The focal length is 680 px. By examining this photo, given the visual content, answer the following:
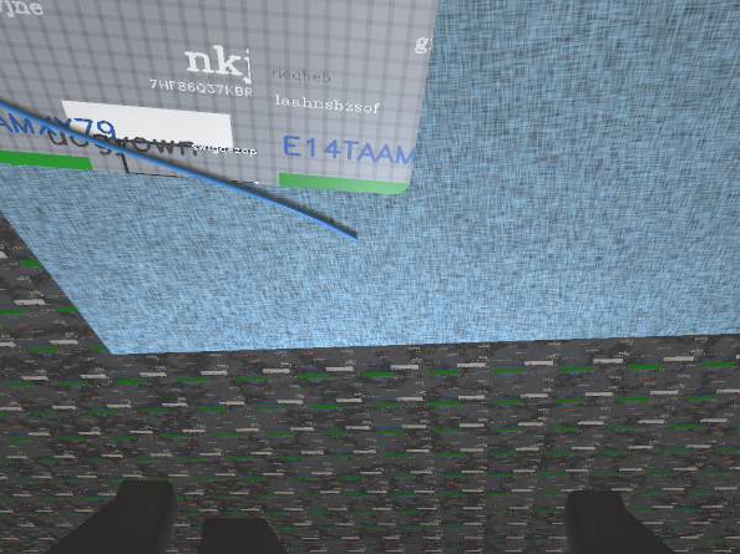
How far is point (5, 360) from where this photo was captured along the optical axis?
217.4 centimetres

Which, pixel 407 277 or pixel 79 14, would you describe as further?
pixel 407 277

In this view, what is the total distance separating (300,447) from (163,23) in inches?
91.43

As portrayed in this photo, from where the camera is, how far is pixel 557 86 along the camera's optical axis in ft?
1.490

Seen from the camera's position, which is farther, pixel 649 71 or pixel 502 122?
pixel 502 122

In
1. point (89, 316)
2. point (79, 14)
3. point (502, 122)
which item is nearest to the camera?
point (79, 14)

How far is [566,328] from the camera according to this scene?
0.673 metres

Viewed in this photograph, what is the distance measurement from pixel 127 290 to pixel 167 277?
0.163ft

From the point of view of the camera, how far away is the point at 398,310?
662 mm

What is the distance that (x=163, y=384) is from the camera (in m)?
2.253

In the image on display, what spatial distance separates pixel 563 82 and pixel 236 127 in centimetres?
23.1

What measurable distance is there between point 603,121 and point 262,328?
1.270ft

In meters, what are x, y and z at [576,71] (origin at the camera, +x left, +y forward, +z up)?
(-0.135, 0.445, 0.135)

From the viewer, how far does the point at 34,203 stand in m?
0.565

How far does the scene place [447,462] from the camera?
2.655 metres

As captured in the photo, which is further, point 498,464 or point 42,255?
point 498,464

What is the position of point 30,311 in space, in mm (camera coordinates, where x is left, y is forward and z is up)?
(973, 1953, -100)

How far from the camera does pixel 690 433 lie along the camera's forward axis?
7.823 feet

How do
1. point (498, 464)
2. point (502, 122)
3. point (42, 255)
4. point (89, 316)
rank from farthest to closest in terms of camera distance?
point (498, 464), point (89, 316), point (42, 255), point (502, 122)

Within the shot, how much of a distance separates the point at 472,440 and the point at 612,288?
1.967 meters

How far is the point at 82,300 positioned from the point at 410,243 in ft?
1.093

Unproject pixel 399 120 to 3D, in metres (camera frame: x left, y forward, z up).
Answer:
(-0.021, 0.481, 0.111)

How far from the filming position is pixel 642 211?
54.2 centimetres
